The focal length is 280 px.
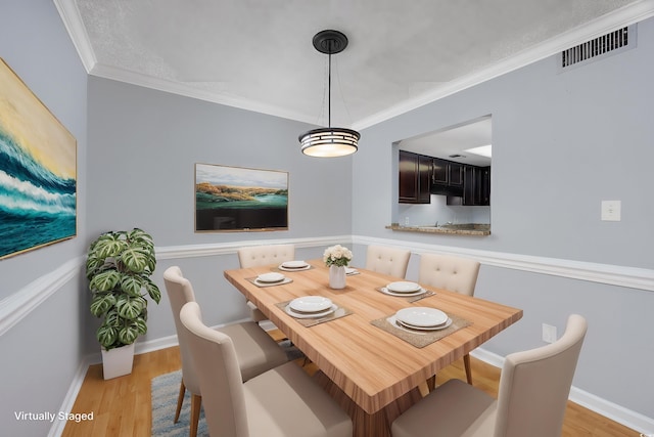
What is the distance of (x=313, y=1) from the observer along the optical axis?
1.68 metres

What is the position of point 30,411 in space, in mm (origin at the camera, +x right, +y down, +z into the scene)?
(-1358, 884, 1260)

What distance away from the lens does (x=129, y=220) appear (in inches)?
99.8

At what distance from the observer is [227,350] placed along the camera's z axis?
844mm

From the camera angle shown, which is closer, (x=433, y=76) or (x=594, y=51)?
(x=594, y=51)

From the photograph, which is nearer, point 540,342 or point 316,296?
point 316,296

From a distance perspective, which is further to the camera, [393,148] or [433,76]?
[393,148]

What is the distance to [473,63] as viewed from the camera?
2.37 meters

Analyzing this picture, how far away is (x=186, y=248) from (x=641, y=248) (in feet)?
11.7

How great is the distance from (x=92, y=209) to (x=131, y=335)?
1125mm

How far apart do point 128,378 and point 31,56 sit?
224 cm

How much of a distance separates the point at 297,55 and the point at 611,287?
9.13 ft

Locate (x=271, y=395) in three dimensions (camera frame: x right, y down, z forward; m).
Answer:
(-0.24, 0.77, 1.20)

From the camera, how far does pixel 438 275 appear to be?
2.15m

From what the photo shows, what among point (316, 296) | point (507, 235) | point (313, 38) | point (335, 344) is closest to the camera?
point (335, 344)

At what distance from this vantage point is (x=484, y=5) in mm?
1710

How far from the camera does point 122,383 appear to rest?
2133mm

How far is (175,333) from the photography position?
279 centimetres

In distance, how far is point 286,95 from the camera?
298cm

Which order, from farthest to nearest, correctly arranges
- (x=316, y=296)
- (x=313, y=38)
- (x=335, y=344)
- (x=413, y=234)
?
(x=413, y=234) → (x=313, y=38) → (x=316, y=296) → (x=335, y=344)

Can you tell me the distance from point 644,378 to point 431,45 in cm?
262

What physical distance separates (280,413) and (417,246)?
7.94 ft

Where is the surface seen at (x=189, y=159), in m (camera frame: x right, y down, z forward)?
(-1.42, -0.61, 2.84)
